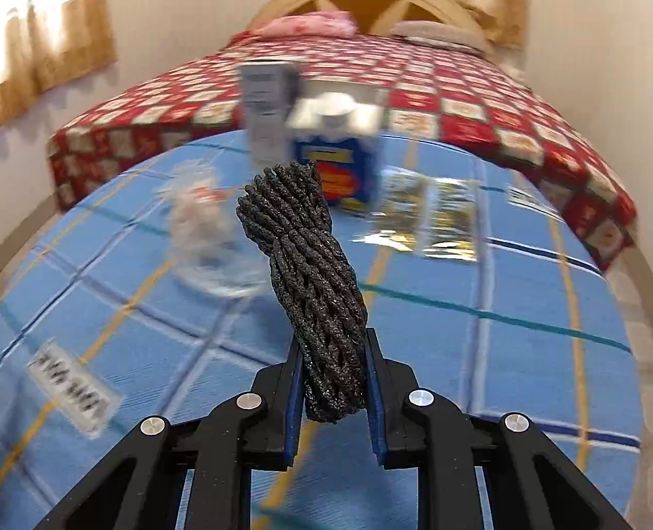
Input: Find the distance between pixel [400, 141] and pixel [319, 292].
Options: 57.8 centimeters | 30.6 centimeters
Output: 30.6 centimeters
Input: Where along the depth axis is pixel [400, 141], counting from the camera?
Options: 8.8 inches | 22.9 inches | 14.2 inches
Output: 14.2 inches
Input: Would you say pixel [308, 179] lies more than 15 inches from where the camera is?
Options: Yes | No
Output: No
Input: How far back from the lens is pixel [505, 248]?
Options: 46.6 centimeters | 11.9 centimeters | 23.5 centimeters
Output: 23.5 centimeters
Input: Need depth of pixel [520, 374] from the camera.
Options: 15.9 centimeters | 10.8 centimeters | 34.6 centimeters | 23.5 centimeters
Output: 15.9 centimeters
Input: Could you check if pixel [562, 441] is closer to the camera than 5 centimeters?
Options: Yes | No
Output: No
